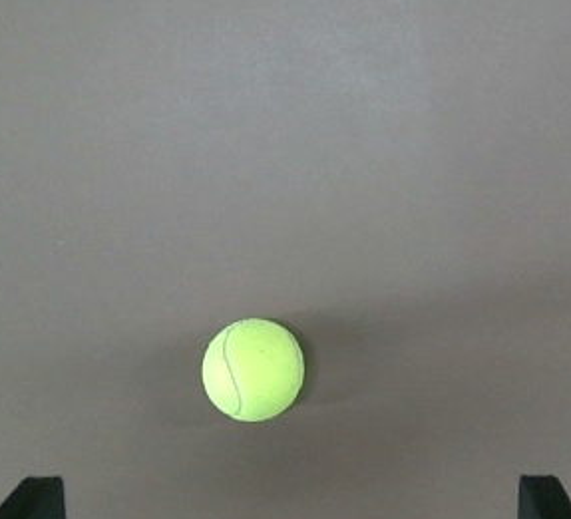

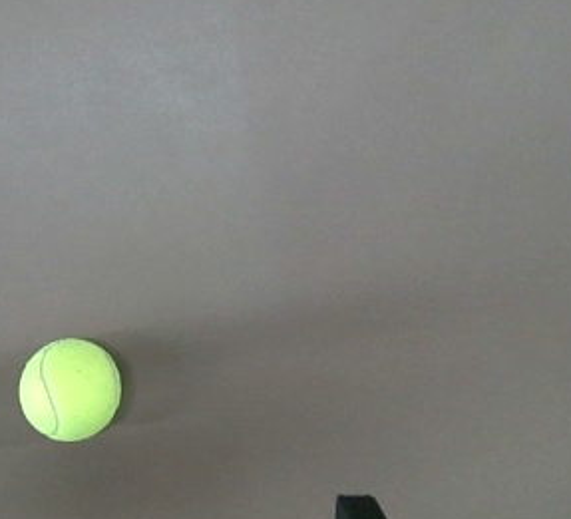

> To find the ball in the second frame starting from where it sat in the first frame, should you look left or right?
left
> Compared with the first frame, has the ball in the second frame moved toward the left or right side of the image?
left
